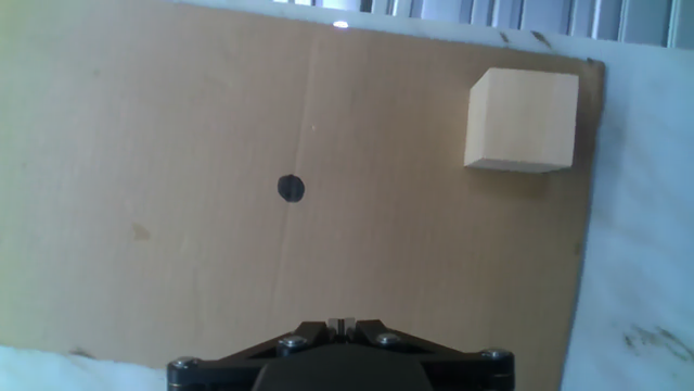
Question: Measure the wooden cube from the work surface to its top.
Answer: 2.5 in

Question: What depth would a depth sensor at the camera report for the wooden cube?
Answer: 12.6 in

